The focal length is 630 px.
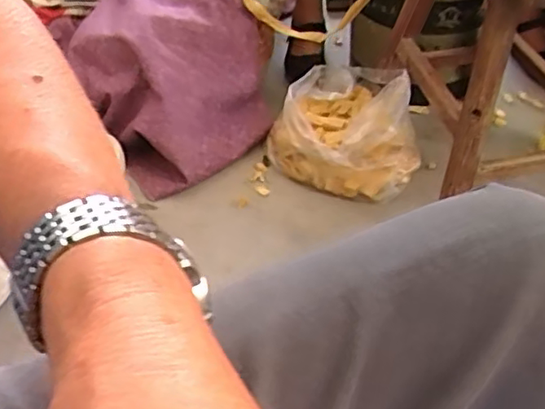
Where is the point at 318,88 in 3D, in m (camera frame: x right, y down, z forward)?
(0.086, -0.214, 1.153)

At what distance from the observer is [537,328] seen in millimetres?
314

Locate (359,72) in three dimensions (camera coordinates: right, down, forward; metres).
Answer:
(0.163, -0.246, 1.168)

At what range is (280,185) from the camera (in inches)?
43.30

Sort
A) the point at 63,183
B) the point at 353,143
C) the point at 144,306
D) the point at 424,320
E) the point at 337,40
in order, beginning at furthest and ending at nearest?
the point at 337,40 > the point at 353,143 > the point at 424,320 > the point at 63,183 > the point at 144,306

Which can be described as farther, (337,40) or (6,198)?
(337,40)

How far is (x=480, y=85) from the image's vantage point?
2.768 feet

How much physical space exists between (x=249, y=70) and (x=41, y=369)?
0.868m

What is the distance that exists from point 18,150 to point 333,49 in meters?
1.279

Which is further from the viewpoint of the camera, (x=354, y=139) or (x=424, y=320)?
(x=354, y=139)

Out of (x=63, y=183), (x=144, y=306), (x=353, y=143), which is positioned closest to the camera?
(x=144, y=306)

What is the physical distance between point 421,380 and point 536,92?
107.9 centimetres

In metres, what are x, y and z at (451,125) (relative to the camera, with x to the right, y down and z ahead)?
(0.259, -0.114, 0.902)

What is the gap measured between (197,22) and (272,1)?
170 millimetres

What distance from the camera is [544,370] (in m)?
0.318

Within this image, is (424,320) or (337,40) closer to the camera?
(424,320)

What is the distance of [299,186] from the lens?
1.093 m

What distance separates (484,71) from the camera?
0.834m

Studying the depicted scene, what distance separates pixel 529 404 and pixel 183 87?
868 millimetres

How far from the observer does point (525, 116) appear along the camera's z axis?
125.5 centimetres

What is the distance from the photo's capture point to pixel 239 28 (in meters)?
1.118

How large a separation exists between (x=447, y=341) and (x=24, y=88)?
0.728 feet

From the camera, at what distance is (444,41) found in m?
1.136
